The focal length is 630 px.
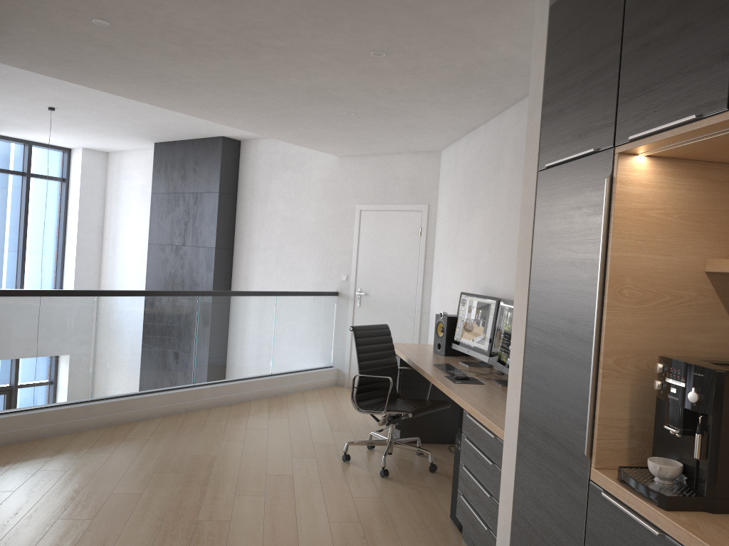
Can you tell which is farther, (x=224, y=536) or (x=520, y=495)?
(x=224, y=536)

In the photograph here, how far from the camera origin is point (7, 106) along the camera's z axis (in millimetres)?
7398

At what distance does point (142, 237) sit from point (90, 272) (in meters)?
1.28

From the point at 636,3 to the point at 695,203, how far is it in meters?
0.67

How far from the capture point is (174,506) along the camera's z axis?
3605 mm

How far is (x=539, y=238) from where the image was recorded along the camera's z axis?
258 cm

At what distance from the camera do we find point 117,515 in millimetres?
3429

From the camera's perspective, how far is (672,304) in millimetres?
2070

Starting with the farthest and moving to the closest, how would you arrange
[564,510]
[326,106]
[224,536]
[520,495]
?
[326,106] → [224,536] → [520,495] → [564,510]

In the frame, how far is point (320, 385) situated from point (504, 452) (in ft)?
14.9

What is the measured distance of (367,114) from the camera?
17.3 feet

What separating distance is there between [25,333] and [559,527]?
13.1 ft

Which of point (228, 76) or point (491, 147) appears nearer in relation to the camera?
point (228, 76)

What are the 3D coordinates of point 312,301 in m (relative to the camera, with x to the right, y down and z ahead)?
(-0.59, 0.33, 7.13)

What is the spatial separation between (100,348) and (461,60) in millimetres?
3567

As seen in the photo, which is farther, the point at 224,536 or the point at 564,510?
the point at 224,536

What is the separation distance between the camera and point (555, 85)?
2532 mm

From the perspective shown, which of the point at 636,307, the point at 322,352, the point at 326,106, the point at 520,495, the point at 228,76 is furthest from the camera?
the point at 322,352

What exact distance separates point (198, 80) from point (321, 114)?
115 centimetres

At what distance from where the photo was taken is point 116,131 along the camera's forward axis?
27.8 feet

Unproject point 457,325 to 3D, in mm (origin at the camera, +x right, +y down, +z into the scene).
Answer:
(745, 425, 5065)

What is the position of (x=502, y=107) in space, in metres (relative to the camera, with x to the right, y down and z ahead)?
(1.04, -1.24, 4.74)

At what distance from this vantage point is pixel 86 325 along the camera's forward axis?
16.4ft
